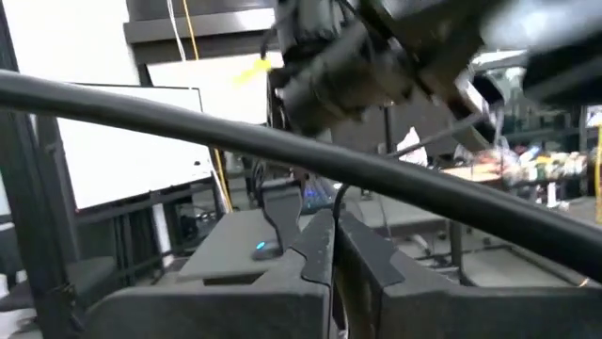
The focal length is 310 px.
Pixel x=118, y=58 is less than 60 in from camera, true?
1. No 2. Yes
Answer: 1
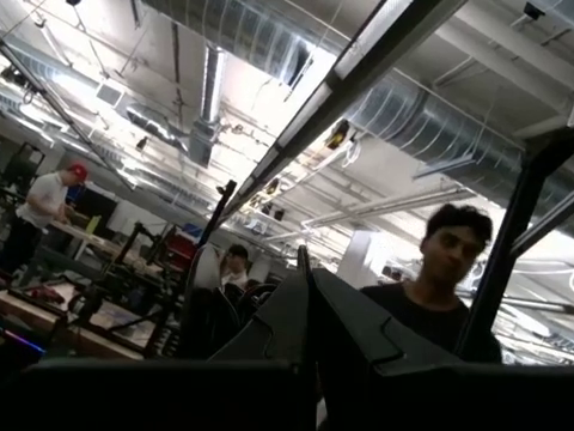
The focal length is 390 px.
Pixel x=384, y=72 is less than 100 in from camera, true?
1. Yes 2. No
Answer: 1
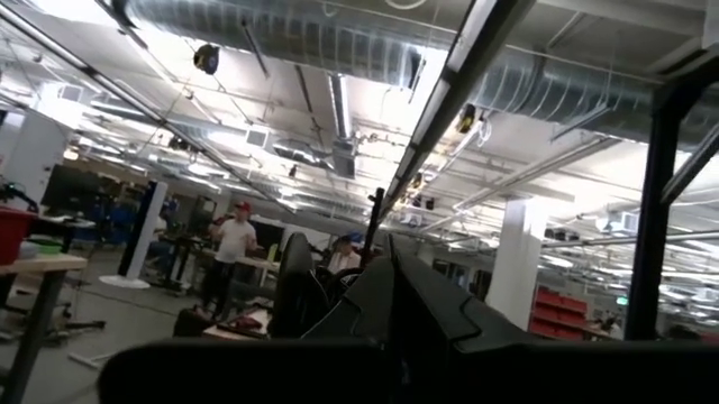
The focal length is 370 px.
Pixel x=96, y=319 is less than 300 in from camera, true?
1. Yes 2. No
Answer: 1
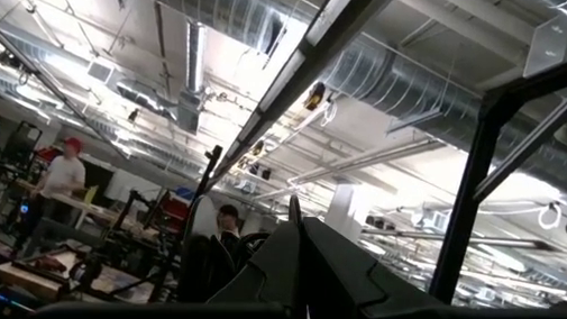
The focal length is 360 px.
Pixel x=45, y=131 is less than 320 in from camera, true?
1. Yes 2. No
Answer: 1
